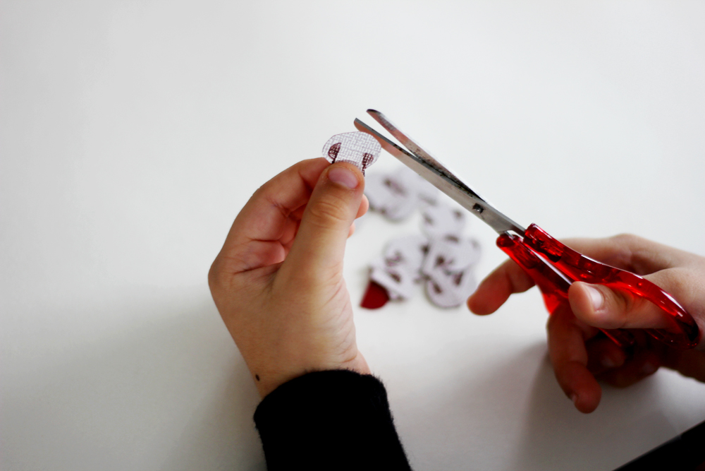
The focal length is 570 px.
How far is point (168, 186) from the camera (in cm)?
29.9
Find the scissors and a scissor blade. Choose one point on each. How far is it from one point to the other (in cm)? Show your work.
Scissors: pixel (541, 248), depth ≈ 23.1 cm
Scissor blade: pixel (446, 183), depth ≈ 22.2 cm
Offset across the image ≈ 4.7 cm
Depth offset = 23.1 - 22.2 = 0.9 cm
Straight-line distance = √(offset across the image² + depth offset²) = √(4.7² + 0.9²) = 4.8 cm
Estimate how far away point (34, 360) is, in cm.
24.5
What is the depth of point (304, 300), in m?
0.206
